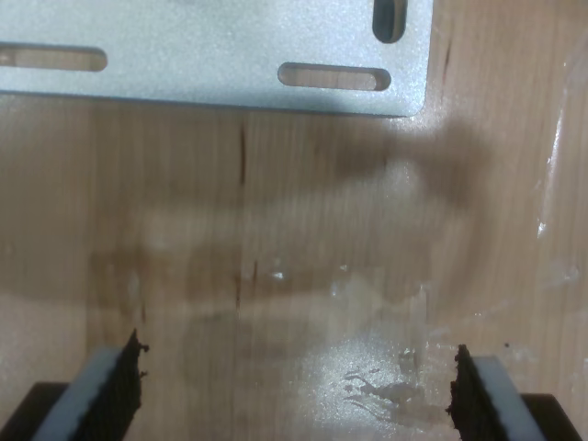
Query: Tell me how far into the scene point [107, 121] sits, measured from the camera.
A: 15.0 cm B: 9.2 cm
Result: A
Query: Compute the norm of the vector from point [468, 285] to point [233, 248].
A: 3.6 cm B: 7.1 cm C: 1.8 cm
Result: B
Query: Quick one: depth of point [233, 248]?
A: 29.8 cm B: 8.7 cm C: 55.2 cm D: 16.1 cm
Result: D
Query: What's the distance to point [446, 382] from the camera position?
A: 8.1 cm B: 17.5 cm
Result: B
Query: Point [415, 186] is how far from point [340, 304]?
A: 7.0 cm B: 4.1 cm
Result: B
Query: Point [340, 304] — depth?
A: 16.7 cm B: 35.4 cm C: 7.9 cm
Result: A
